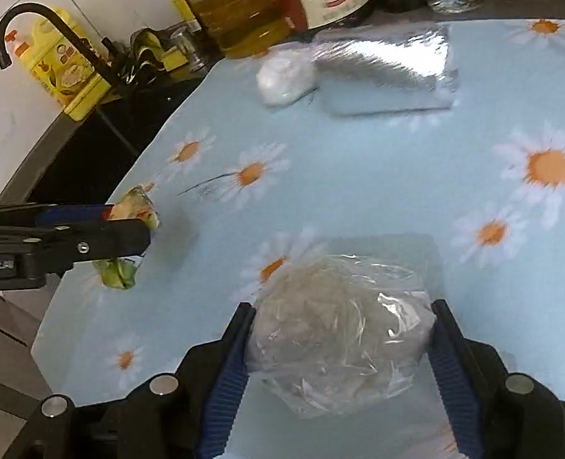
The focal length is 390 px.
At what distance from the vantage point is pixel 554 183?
0.516ft

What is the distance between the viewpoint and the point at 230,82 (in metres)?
0.406

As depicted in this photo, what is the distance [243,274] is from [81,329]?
172 millimetres

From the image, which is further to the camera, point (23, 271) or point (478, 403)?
point (23, 271)

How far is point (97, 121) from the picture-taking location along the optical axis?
71.6 cm

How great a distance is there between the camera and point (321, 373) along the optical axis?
0.093 m

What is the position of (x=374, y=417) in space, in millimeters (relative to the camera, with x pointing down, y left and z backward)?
(80, -36, -146)

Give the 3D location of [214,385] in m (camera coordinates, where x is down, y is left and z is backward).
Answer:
(0.035, 0.016, -0.082)

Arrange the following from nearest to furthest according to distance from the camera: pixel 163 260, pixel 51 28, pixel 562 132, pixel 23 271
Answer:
pixel 23 271 → pixel 562 132 → pixel 163 260 → pixel 51 28

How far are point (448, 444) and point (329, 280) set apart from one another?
0.292ft

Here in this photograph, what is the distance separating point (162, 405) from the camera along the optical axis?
71 millimetres

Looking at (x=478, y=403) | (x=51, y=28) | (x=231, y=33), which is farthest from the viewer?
(x=51, y=28)

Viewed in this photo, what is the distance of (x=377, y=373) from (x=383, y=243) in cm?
10.8

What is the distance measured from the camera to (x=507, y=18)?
0.248m

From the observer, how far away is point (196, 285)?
0.811ft

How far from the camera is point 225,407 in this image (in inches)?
3.36

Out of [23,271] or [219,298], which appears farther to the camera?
[219,298]

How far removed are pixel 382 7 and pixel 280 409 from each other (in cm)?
36.8

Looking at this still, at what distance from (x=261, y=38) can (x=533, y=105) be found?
32.1cm

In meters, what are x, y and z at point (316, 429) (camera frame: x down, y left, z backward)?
(0.089, -0.013, -0.155)

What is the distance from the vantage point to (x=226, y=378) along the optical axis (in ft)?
0.291

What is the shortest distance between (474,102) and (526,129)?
1.72 inches
